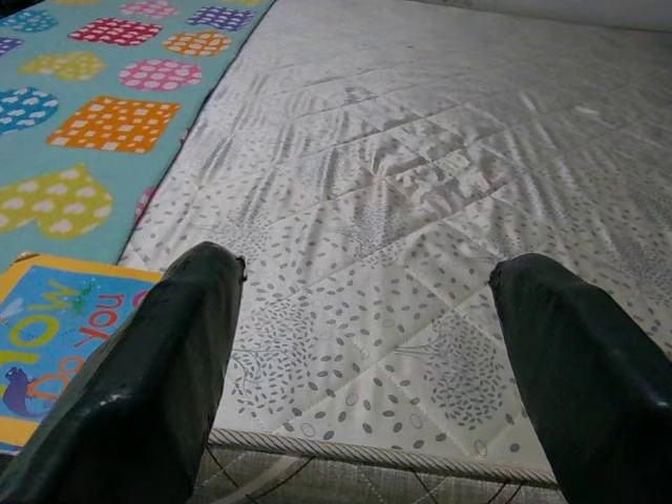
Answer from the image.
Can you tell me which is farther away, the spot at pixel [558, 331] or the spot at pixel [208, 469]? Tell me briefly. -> the spot at pixel [208, 469]
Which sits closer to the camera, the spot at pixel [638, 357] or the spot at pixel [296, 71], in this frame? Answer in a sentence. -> The spot at pixel [638, 357] is closest.
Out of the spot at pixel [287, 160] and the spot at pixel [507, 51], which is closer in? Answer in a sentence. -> It looks like the spot at pixel [287, 160] is nearer.
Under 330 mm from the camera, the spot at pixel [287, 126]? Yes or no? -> no
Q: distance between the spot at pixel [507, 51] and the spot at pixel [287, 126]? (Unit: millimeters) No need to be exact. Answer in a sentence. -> It's about 660 mm.
